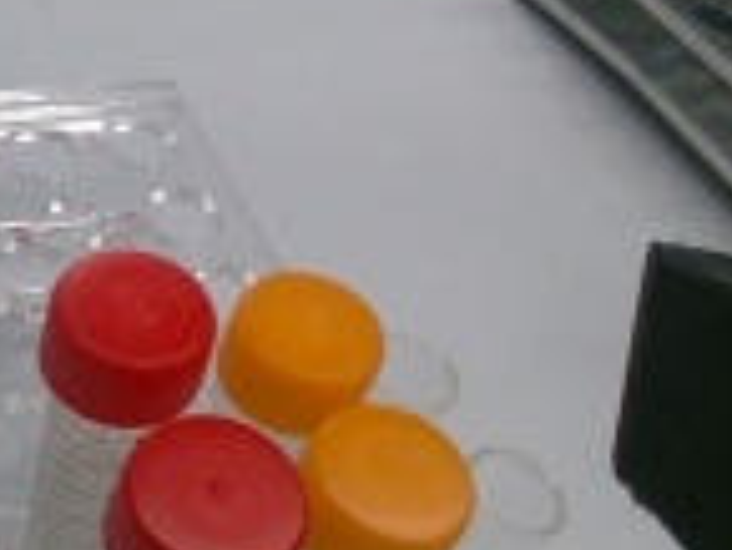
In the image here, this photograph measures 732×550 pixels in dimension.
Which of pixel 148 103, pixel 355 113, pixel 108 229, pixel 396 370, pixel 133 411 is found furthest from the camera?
pixel 355 113

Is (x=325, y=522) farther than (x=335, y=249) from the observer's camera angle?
No

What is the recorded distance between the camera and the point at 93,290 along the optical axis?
5.10 inches

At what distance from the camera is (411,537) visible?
12.9cm

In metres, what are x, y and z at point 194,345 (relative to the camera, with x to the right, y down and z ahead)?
(-0.021, 0.008, 0.129)

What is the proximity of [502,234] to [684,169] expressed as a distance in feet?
0.32

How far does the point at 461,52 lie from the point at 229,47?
0.319ft

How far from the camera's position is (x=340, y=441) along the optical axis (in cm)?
13.4

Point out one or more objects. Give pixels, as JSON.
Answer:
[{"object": "clear rack", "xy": [58, 184]}]

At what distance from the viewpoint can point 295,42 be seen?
0.42m

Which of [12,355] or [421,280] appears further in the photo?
[421,280]

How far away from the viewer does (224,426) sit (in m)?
0.12

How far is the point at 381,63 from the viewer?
429 mm

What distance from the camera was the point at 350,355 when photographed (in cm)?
14.5

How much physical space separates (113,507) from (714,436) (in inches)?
2.33

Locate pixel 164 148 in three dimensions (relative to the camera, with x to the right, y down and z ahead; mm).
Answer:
(-46, -28, 243)

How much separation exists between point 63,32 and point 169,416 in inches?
11.26

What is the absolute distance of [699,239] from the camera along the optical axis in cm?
40.9
